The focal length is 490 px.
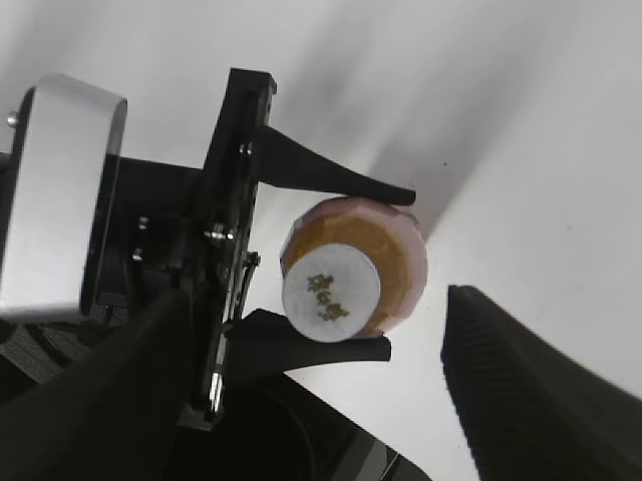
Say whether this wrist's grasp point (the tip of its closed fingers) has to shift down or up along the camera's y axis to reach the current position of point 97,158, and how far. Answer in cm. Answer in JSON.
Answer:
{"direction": "up", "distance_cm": 4.4}

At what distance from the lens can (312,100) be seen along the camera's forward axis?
1.228 ft

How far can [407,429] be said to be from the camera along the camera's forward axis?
0.378m

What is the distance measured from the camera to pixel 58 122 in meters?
0.141

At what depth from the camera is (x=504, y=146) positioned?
13.64 inches

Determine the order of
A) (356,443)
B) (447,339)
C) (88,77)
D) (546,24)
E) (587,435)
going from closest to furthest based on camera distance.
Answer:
(587,435) < (447,339) < (546,24) < (88,77) < (356,443)

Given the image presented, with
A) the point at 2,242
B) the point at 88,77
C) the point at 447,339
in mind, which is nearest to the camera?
the point at 447,339

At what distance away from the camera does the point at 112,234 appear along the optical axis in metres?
0.192

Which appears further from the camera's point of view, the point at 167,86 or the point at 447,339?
the point at 167,86

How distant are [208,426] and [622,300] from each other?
283mm

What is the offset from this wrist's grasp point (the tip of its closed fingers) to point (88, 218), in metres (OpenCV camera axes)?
(-0.066, -0.026, 0.021)

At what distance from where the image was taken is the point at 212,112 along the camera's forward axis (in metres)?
0.392

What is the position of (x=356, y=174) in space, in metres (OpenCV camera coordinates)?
(0.014, -0.020, 0.210)

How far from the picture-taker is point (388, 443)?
38.2 cm

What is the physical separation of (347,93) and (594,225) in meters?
0.196

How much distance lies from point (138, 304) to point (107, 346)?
0.117m

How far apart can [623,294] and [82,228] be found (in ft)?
1.111

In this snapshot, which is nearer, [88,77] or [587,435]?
[587,435]

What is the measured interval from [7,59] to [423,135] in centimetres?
36.3

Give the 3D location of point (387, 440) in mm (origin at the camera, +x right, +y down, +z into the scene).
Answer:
(50, 169, 382)

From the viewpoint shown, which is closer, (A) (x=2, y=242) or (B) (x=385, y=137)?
(A) (x=2, y=242)

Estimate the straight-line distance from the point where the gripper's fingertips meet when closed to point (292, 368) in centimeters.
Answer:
9.4

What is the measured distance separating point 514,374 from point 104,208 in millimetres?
126

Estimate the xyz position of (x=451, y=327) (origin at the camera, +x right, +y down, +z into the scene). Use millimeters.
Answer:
(29, 24, 113)

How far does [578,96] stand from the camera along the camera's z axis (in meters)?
0.334

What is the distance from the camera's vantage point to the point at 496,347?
90 millimetres

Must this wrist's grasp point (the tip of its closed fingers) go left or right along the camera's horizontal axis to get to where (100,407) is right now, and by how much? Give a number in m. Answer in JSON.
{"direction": "left", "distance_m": 0.032}
